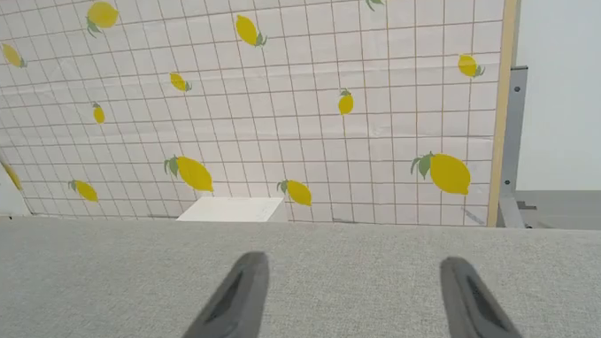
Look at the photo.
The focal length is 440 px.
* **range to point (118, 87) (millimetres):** 1028
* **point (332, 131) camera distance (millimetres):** 911
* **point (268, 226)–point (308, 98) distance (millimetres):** 496
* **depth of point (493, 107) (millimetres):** 793
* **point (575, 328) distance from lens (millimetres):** 248
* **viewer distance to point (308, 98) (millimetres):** 900
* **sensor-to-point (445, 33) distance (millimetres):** 776
